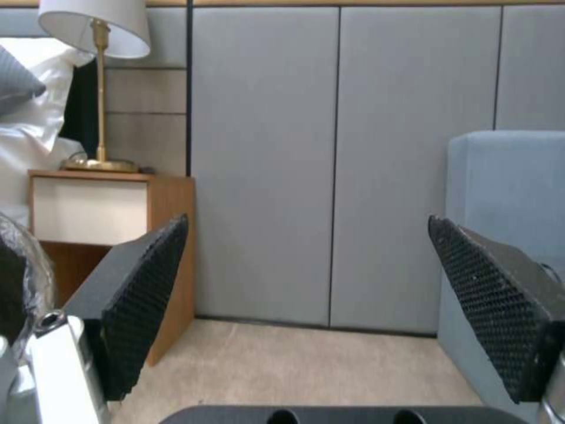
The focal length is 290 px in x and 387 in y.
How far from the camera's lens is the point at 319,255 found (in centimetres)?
108.8

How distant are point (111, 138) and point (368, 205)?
1032 mm

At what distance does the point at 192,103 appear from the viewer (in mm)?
1095

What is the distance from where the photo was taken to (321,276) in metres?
1.096

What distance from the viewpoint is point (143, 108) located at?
3.672 ft

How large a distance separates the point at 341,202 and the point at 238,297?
49.9 cm

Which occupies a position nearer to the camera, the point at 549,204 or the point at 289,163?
the point at 549,204

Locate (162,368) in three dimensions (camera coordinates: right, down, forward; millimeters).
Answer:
(-369, 364, 874)

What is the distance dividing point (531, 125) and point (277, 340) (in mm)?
1017

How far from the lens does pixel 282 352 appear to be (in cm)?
97.1

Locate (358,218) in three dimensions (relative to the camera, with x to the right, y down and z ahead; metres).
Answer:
(0.282, 0.022, 1.050)

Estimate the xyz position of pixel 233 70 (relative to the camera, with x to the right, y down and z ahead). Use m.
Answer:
(-0.178, -0.390, 1.059)

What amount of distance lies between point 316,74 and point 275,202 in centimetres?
37.8

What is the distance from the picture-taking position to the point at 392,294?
106.2 cm

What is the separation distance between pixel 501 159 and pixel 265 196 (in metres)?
0.748

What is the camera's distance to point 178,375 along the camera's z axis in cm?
84.5

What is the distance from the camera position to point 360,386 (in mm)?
816

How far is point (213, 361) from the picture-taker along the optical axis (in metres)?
0.912

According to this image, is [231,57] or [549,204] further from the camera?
[231,57]

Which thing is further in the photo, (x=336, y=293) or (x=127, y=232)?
(x=336, y=293)

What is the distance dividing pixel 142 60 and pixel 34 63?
326 mm
